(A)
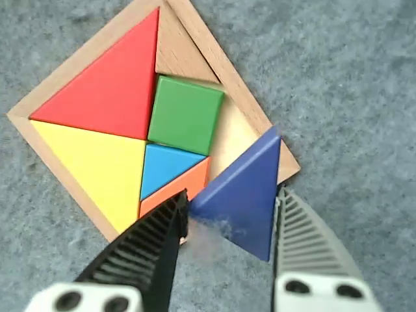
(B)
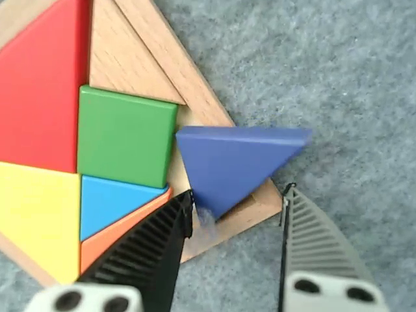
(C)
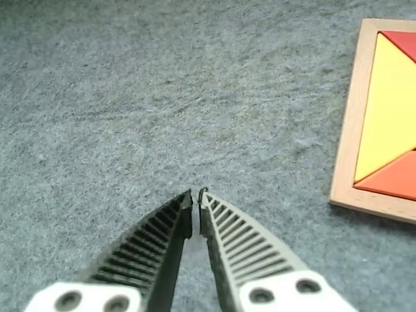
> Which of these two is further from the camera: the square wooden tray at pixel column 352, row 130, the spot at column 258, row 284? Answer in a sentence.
Out of the square wooden tray at pixel column 352, row 130 and the spot at column 258, row 284, the one further from the camera is the square wooden tray at pixel column 352, row 130.
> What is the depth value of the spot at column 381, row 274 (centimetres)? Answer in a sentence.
From where the picture was taken, the spot at column 381, row 274 is about 14.0 cm away.
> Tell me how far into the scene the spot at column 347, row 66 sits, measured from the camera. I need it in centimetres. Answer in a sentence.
The spot at column 347, row 66 lies at roughly 18.4 cm from the camera.
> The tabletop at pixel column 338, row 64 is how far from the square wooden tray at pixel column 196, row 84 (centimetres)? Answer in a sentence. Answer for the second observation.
Going straight from the square wooden tray at pixel column 196, row 84 to the tabletop at pixel column 338, row 64 covers 5.2 cm.
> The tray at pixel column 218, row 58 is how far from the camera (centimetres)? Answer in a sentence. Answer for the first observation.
From the lens, the tray at pixel column 218, row 58 is about 15.1 cm away.
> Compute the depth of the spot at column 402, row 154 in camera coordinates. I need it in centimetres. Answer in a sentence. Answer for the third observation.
The spot at column 402, row 154 sits 14.8 cm from the camera.
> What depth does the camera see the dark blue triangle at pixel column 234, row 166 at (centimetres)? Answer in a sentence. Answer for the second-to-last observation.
The photo places the dark blue triangle at pixel column 234, row 166 at a depth of 10.7 cm.
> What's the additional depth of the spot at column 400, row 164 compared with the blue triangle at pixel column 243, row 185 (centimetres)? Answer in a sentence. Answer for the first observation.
The depth of the spot at column 400, row 164 exceeds that of the blue triangle at pixel column 243, row 185 by 4.5 cm.
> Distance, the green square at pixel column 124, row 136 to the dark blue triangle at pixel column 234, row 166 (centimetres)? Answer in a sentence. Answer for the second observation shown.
The 3D distance between the green square at pixel column 124, row 136 and the dark blue triangle at pixel column 234, row 166 comes to 4.3 cm.
